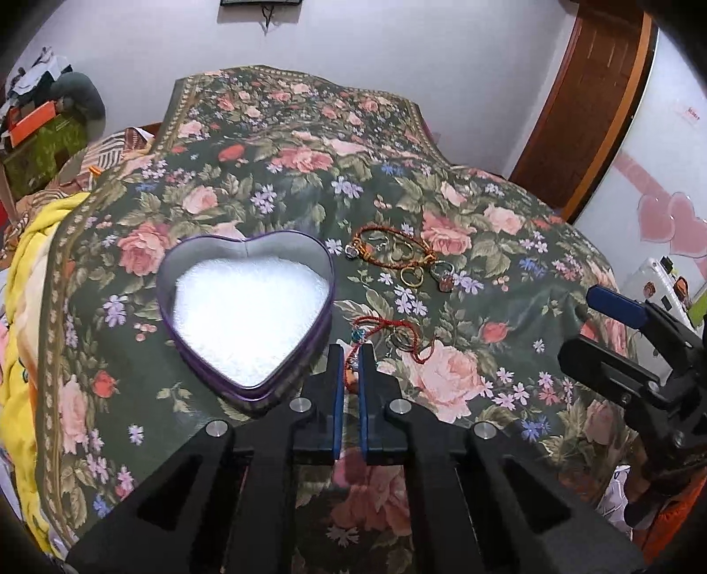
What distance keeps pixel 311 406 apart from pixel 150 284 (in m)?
0.148

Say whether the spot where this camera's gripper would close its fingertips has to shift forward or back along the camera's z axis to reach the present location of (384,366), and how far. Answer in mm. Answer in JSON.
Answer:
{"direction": "forward", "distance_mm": 24}

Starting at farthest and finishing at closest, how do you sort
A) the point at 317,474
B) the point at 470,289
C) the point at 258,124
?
the point at 258,124 → the point at 470,289 → the point at 317,474

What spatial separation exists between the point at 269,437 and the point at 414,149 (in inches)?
29.34

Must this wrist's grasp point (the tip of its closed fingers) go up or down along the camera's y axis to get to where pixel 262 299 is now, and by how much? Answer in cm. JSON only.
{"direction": "up", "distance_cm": 2.7}

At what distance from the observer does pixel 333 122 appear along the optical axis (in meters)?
0.578

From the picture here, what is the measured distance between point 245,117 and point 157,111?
1.104 meters

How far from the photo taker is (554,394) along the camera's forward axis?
13.9cm

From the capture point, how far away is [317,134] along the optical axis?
30.7 centimetres

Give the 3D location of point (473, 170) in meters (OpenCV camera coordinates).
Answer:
(0.172, -0.166, 0.344)

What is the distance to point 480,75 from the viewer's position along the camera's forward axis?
1261 mm

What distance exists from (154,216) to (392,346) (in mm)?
221

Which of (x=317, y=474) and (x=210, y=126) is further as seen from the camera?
(x=210, y=126)

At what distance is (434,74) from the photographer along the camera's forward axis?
4.089 feet

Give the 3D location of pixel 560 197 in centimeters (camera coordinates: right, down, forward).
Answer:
(146.7, -62.3, 144.9)

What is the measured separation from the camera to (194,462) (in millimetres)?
52

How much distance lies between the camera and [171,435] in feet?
0.307

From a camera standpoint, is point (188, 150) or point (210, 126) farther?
point (210, 126)

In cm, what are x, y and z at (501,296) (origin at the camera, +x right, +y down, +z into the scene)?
(11.7, 1.0, 19.5)

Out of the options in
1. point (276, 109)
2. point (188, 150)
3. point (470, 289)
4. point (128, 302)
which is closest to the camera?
point (128, 302)

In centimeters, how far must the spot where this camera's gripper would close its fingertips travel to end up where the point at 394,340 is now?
4.5

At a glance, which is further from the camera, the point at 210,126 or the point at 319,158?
the point at 210,126

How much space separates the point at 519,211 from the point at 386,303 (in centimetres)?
19.4

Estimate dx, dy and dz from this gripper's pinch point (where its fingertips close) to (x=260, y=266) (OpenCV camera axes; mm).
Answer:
(-54, -46, 21)

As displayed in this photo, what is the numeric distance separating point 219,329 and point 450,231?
0.737ft

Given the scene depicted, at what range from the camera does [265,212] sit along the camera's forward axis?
0.211 meters

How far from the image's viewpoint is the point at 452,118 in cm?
153.4
